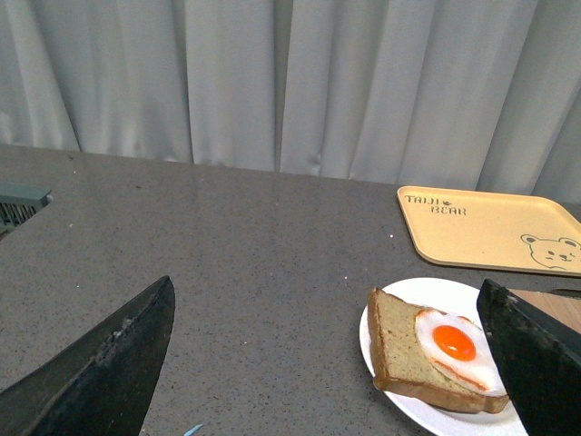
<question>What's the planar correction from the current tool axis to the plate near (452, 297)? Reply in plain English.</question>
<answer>197 mm to the right and 244 mm down to line up with the plate near (452, 297).</answer>
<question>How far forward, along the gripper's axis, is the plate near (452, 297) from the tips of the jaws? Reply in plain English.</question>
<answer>Approx. 271 mm.</answer>
